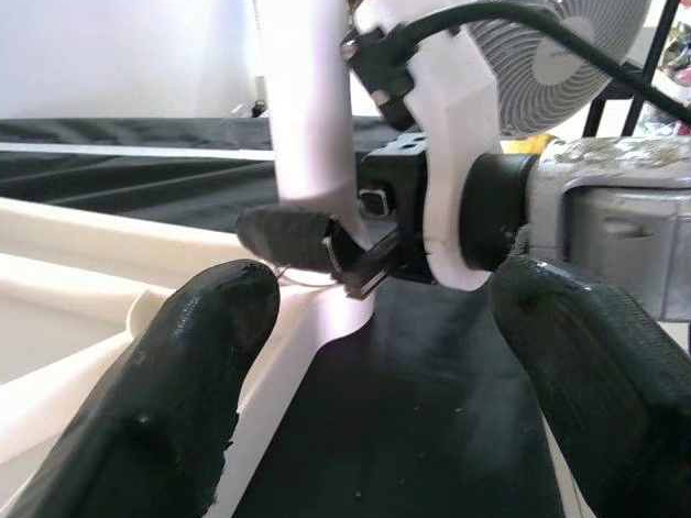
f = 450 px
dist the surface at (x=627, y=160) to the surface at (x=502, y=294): 74 mm
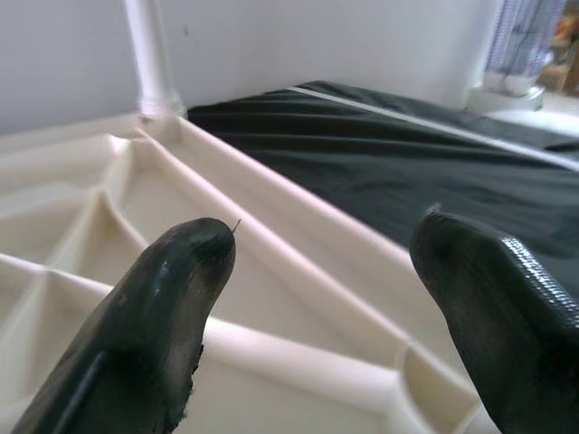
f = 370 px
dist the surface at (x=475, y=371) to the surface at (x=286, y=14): 855 mm
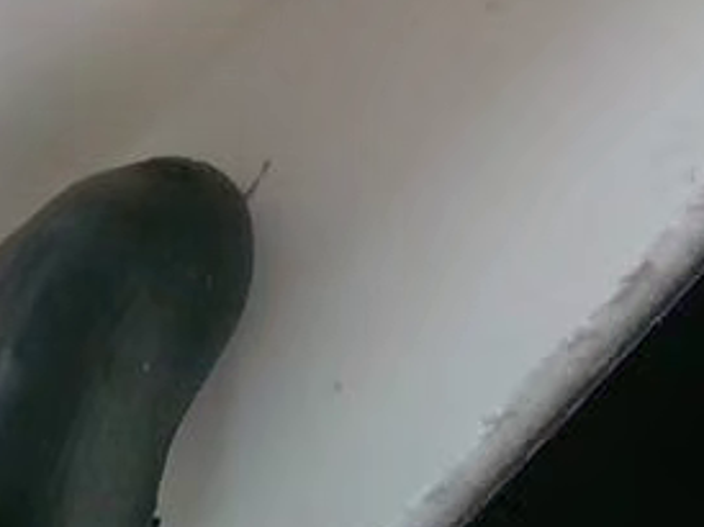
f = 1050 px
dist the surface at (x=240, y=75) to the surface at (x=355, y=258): 27 mm
